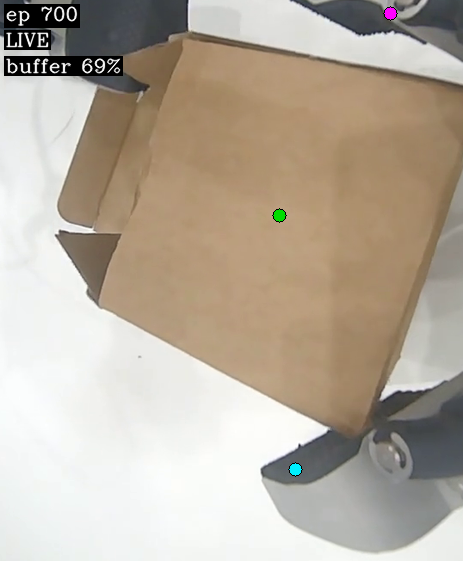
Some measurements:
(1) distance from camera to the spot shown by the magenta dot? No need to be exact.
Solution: About 0.07 meters
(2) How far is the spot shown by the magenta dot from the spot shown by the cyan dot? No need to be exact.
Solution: About 0.10 meters
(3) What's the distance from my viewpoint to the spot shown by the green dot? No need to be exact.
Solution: About 0.09 meters
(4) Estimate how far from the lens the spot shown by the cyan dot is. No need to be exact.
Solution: About 0.10 meters
